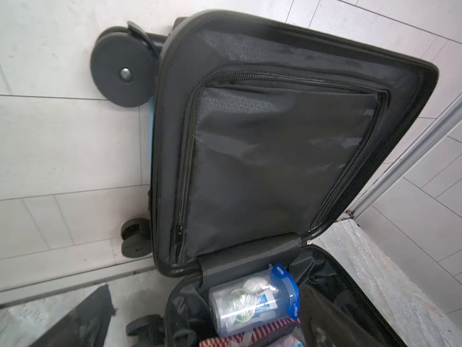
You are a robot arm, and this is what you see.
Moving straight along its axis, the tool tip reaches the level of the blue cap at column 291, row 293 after 17 centimeters.
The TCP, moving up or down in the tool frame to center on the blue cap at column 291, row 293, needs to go 24 centimeters down.
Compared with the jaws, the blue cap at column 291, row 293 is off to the right.
